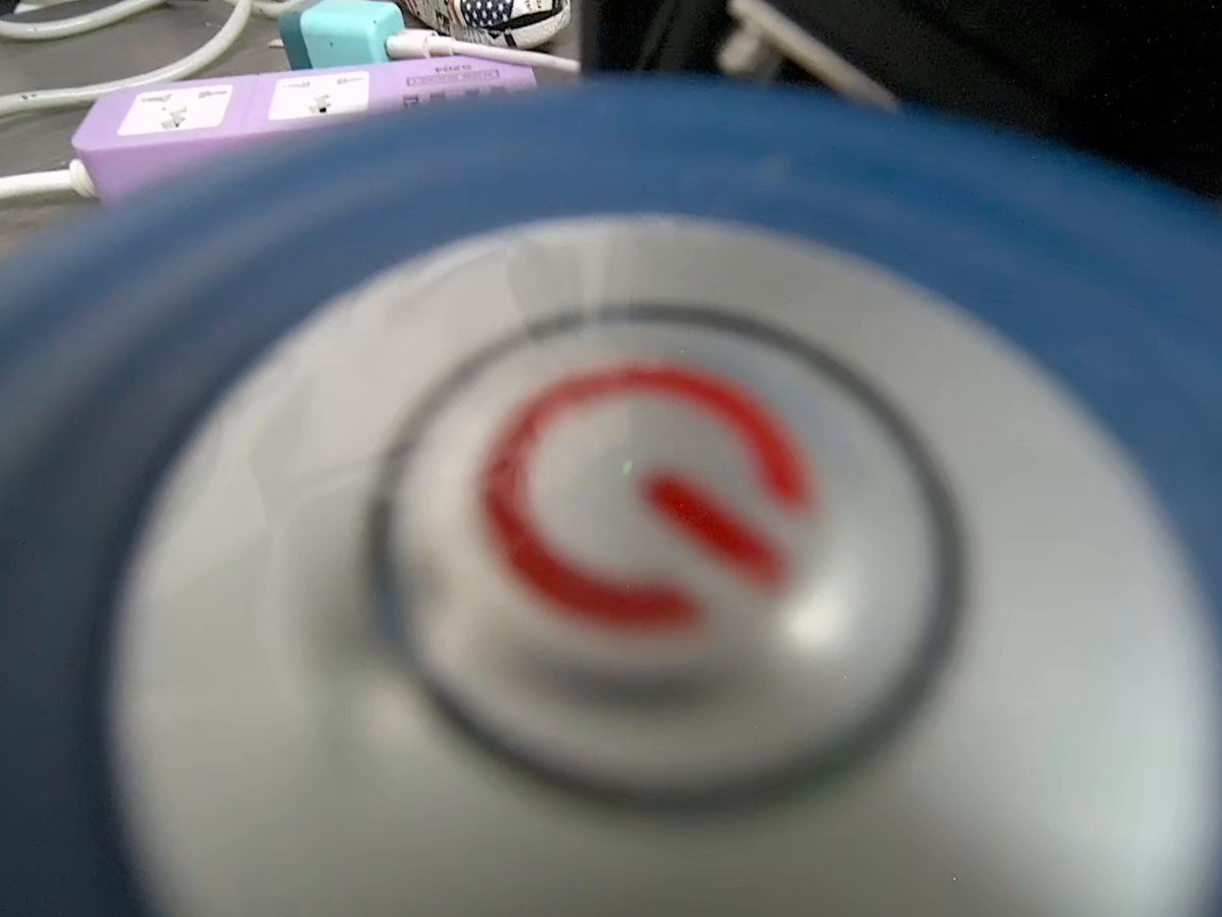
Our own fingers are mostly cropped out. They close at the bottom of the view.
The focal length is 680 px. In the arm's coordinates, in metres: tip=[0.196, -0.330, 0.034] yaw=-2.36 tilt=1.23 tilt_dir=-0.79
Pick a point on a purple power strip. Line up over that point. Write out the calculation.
Purple power strip: pixel (263, 111)
Spot straight below the gripper: (579, 905)
Gap right in the image: about -0.107 m
Gap up in the image: about 0.213 m
Image right, in the arm's axes = (cos(yaw), sin(yaw)) = (cos(-2.36), sin(-2.36)) = (-0.710, -0.704)
Image up, in the arm's axes = (-sin(yaw), cos(yaw)) = (0.704, -0.710)
Move = gap right * image right + gap up * image up = -0.107 * (-0.710, -0.704) + 0.213 * (0.704, -0.710) = (0.226, -0.076) m
New position = tip + move = (0.196, -0.330) + (0.226, -0.076) = (0.422, -0.406) m
Distance to move = sqrt(0.226^2 + (-0.076)^2) = 0.238 m
Lined up already (within 0.02 m)? 0.238 >= 0.02, so no
